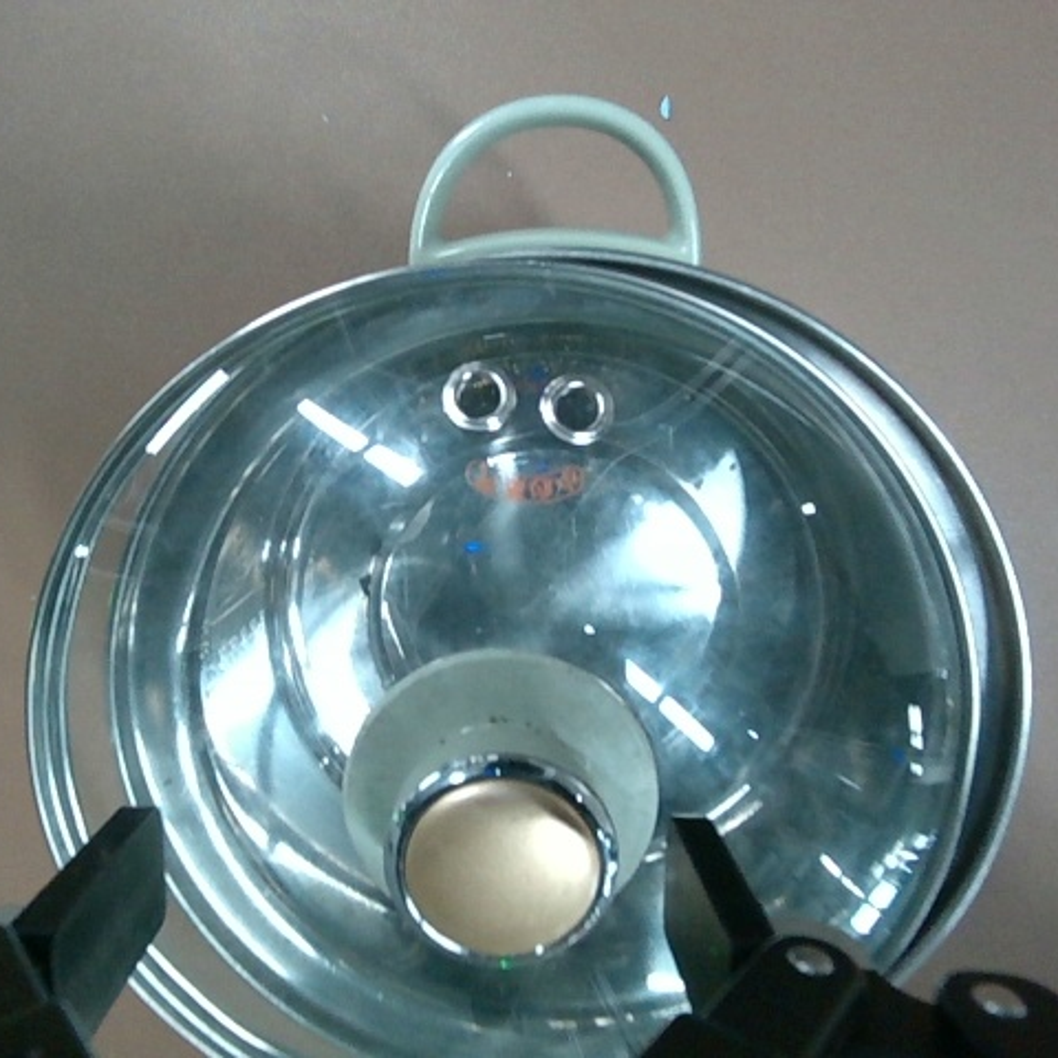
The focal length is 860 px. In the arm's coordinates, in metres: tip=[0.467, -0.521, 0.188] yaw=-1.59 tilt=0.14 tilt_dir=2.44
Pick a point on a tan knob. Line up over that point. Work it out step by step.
Tan knob: at (503, 860)
Where the gripper would land: (416, 861)
Offset right in the picture: about 0.017 m
Offset up in the picture: about 0.003 m
Picture right, in the arm's axes = (cos(yaw), sin(yaw)) = (cos(-1.59), sin(-1.59)) = (-0.019, -1.000)
Picture up, in the arm's axes = (-sin(yaw), cos(yaw)) = (1.000, -0.019)
Move = offset right * picture right + offset up * picture up = 0.017 * (-0.019, -1.000) + 0.003 * (1.000, -0.019) = (0.003, -0.017) m
Goal = tip + move = (0.467, -0.521) + (0.003, -0.017) = (0.470, -0.538) m
Distance to move = sqrt(0.003^2 + (-0.017)^2) = 0.017 m
Lined up before moving (within 0.02 m)? 0.017 < 0.02, so yes
